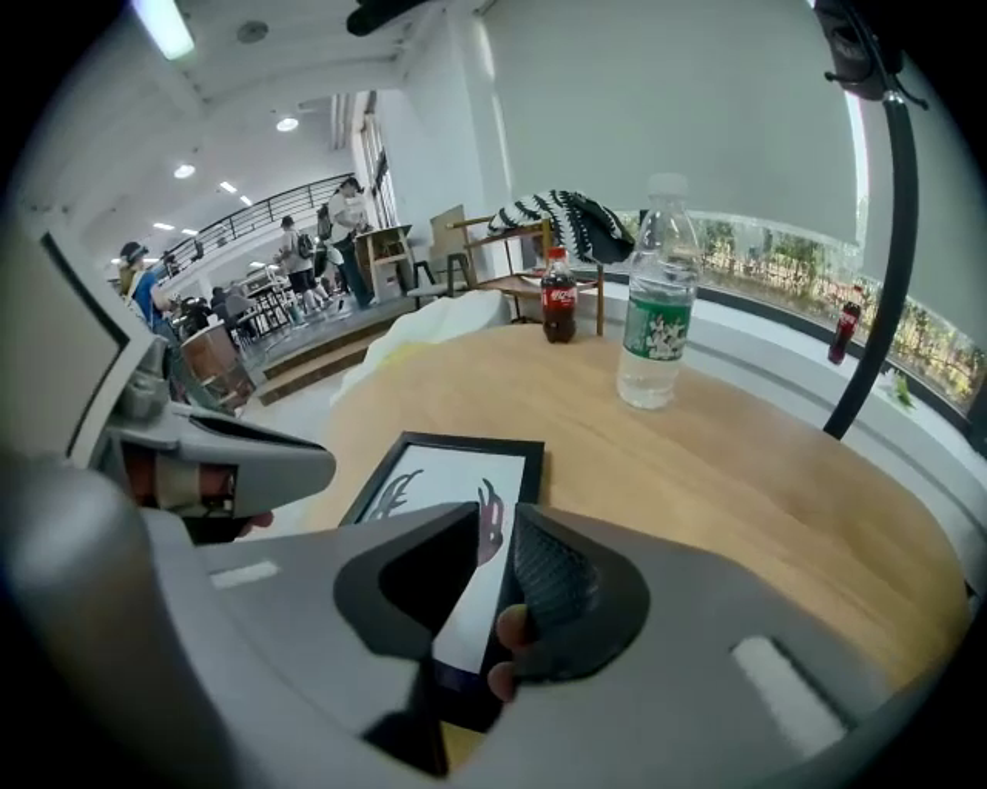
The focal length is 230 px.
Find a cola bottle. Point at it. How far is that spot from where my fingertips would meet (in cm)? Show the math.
Where the fingertips would meet: at (481, 498), depth ≈ 10.7 cm
Cola bottle: at (560, 281), depth ≈ 36.5 cm
Ahead = object depth - fingertip depth = 36.5 - 10.7 = 25.8 cm
Right of the fingertips ≈ 11.6 cm
Down from the fingertips ≈ -23.5 cm
Straight-line distance = sqrt(ahead^2 + right^2 + down^2) = sqrt(25.8^2 + 11.6^2 + (-23.5)^2) = 36.8 cm
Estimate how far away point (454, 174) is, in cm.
142.8
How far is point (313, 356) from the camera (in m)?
1.80
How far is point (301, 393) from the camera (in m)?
1.52
